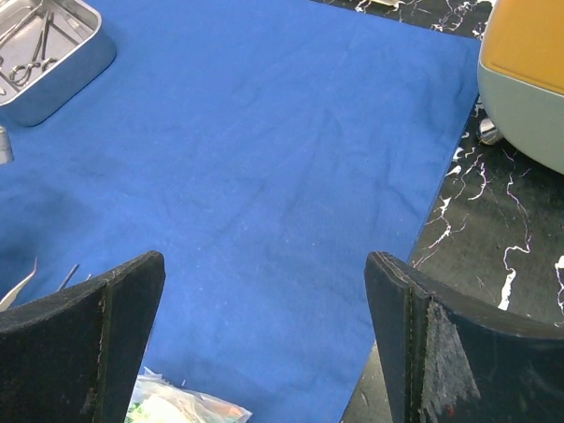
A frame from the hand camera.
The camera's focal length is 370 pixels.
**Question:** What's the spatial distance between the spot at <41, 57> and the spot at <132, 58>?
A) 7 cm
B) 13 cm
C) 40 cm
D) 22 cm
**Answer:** B

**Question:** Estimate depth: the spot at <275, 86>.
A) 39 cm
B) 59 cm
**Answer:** A

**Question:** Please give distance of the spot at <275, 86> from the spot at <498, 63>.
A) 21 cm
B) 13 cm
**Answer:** A

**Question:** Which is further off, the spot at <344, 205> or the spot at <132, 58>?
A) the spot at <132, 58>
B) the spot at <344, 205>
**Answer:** A

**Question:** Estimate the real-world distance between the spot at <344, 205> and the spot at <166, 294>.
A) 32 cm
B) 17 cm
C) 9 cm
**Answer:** B

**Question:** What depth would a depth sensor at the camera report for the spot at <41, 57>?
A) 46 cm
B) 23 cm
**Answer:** A

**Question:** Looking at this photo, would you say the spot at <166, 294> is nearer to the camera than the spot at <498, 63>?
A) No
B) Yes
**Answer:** A

